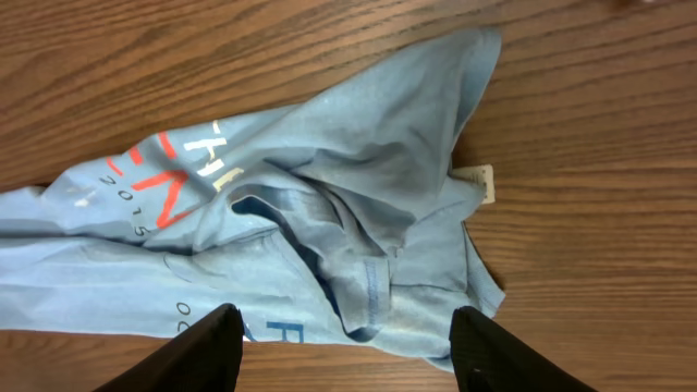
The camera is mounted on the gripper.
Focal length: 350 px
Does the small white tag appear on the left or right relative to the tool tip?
Right, as far as I can tell.
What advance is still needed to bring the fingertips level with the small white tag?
Estimated 5.4 inches.
